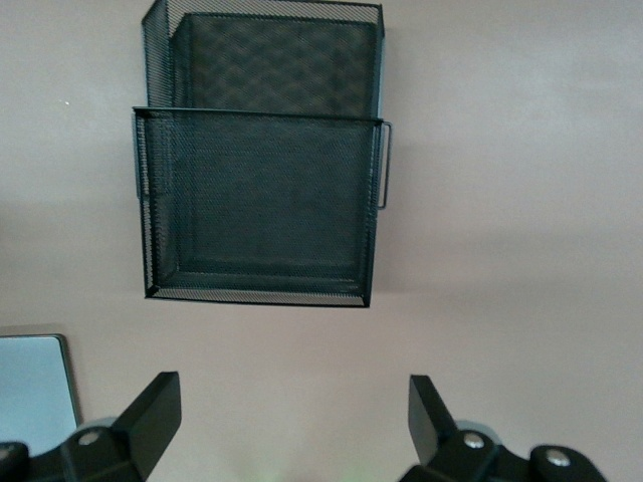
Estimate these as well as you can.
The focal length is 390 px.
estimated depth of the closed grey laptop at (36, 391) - 60.5 cm
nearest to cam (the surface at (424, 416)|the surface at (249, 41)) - the surface at (424, 416)
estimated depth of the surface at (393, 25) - 50.0 cm
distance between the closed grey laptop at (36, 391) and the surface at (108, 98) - 46.4 cm
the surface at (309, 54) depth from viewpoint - 50.5 cm
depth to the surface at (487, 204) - 55.1 cm
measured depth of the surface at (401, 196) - 54.8 cm
